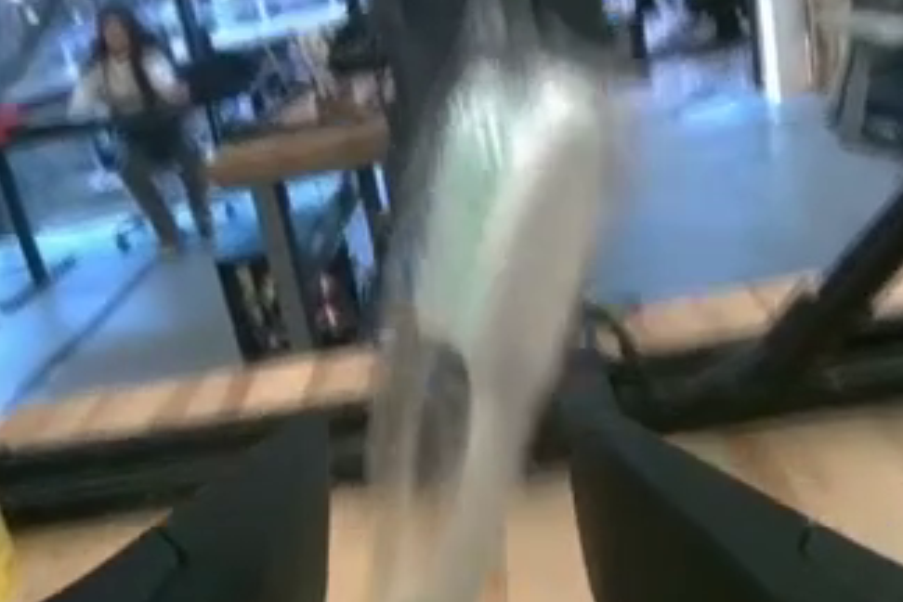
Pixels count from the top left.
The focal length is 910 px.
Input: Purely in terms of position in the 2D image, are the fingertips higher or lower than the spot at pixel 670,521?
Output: higher
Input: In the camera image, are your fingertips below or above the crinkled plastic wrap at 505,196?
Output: below
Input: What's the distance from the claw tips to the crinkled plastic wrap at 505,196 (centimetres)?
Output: about 3.3 centimetres
